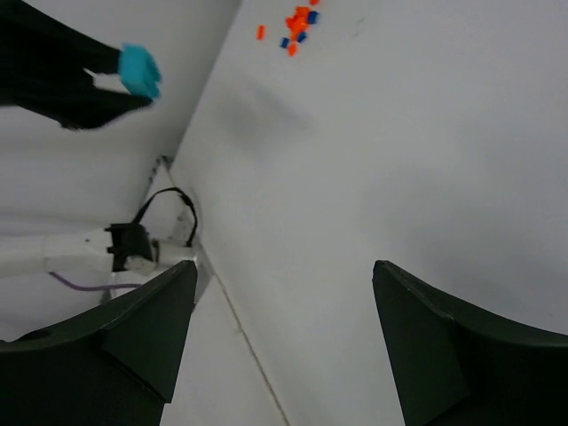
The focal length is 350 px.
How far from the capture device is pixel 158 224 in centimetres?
85.9

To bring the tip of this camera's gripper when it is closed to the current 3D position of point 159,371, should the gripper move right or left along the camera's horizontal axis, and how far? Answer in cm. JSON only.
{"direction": "left", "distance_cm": 3.7}

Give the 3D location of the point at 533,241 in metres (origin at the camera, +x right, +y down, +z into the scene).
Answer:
(0.207, 0.021, 0.293)

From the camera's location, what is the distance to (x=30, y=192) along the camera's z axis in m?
0.843

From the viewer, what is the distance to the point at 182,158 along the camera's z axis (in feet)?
2.724

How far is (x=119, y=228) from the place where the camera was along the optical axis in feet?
2.051

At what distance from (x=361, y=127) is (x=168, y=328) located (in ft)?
1.270

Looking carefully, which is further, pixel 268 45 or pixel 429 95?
pixel 268 45

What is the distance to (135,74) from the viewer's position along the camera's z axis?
28.8 cm

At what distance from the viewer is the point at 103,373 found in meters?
0.074

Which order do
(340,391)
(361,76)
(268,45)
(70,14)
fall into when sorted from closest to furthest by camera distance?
(340,391) < (361,76) < (268,45) < (70,14)

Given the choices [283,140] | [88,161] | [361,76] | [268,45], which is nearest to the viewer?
[361,76]

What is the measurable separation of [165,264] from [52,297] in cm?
63.9

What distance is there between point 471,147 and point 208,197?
20.09 inches

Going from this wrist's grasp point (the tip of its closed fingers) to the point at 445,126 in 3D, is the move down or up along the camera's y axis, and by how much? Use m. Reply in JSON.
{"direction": "up", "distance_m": 0.116}

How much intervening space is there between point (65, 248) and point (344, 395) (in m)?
0.487

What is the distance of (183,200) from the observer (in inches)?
29.37

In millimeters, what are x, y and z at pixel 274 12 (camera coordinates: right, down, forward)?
(-28, -365, 619)

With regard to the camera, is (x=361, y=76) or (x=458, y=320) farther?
(x=361, y=76)

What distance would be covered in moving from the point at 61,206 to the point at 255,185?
62.0 centimetres

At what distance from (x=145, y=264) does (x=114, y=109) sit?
0.377 metres

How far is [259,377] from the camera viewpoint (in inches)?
20.62

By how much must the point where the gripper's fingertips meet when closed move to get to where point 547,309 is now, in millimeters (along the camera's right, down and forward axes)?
(212, 53, 132)

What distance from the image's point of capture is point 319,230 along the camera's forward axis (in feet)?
1.563

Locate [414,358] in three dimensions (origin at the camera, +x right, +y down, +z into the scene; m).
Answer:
(0.036, 0.041, 0.102)

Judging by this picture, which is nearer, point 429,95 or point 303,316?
point 429,95

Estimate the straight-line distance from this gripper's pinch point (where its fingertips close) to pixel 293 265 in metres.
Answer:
0.360
